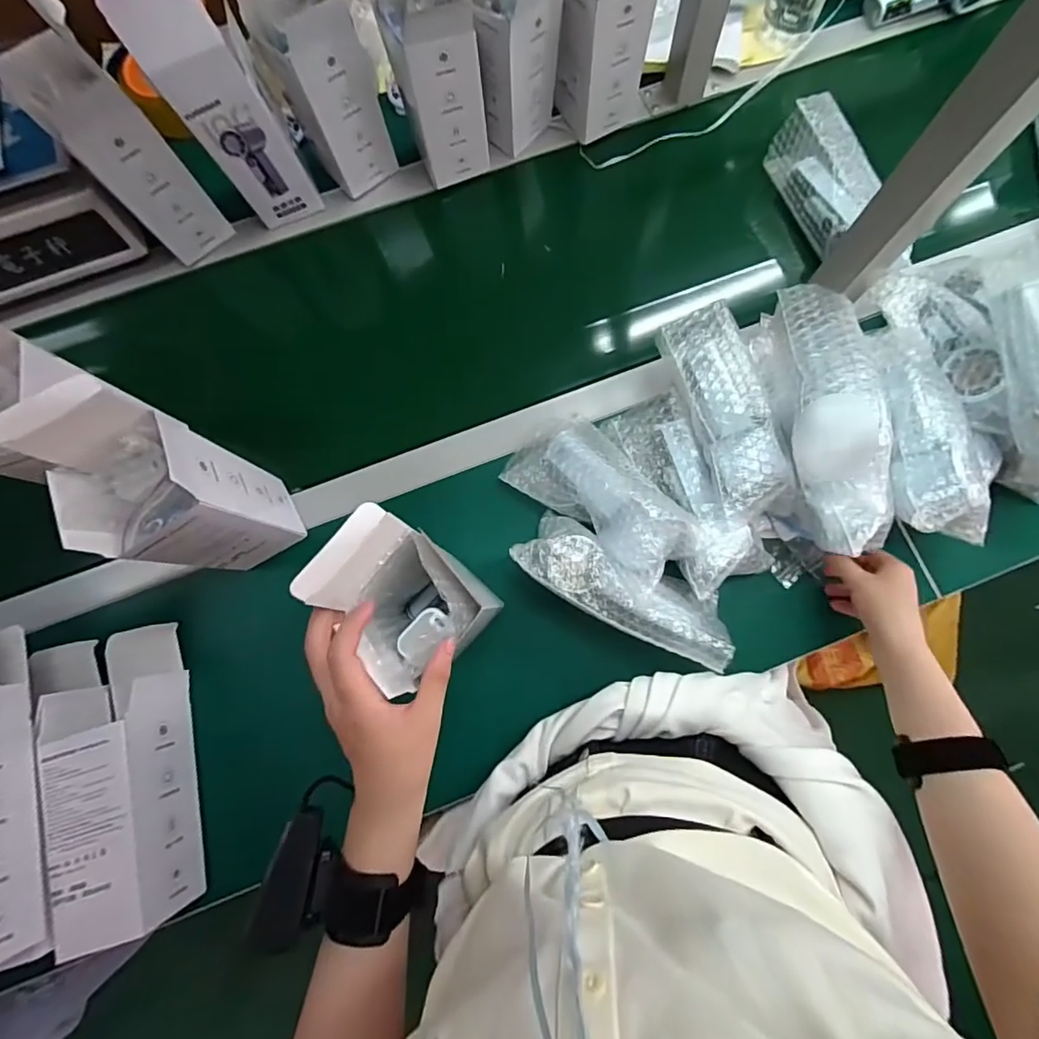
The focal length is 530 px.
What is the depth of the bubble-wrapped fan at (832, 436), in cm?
46.6
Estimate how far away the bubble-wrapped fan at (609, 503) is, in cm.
50.5
